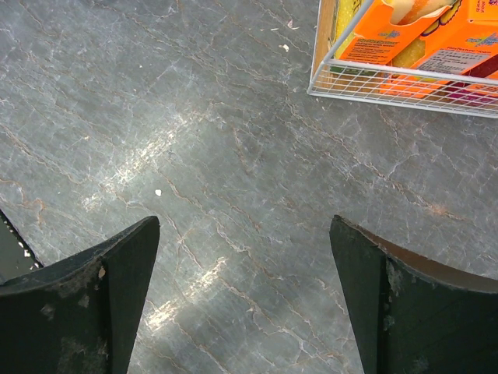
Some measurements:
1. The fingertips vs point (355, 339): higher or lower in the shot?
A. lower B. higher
B
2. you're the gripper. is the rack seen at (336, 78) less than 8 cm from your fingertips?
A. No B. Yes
A
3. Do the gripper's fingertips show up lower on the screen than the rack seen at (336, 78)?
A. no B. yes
B
